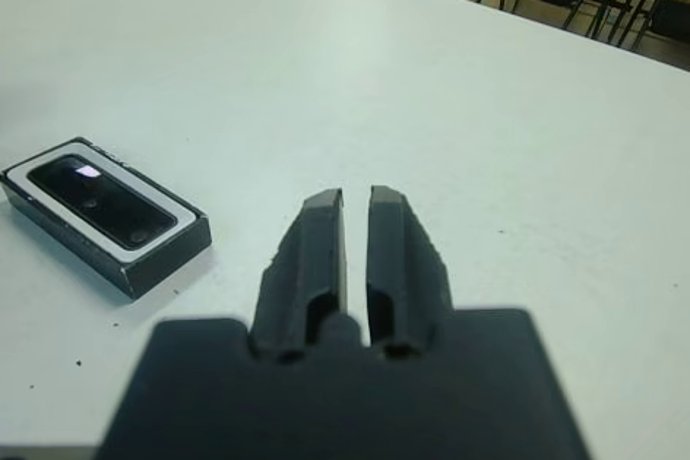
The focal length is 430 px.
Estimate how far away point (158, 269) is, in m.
0.21
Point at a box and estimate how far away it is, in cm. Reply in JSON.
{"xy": [120, 221], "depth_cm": 21.2}
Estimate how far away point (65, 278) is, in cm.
21.1
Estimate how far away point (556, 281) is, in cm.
24.6
